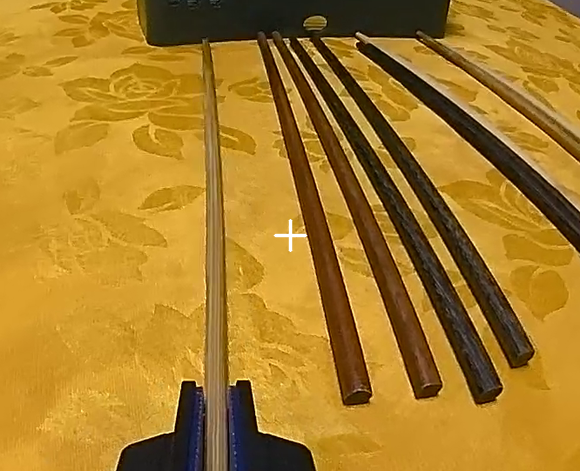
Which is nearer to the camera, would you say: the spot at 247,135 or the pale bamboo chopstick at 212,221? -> The pale bamboo chopstick at 212,221 is closest.
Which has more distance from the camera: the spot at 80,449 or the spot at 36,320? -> The more distant is the spot at 36,320.
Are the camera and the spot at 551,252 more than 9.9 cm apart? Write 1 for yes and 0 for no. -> 1
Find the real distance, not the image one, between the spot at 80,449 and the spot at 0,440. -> Estimated: 2.1 cm.
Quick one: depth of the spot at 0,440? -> I'd say 11.1 cm.
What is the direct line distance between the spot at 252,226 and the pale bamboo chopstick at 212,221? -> Approximately 1.3 cm.
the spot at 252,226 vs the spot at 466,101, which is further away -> The spot at 466,101 is the more distant one.
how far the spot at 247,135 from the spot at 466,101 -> 13.2 cm or so.
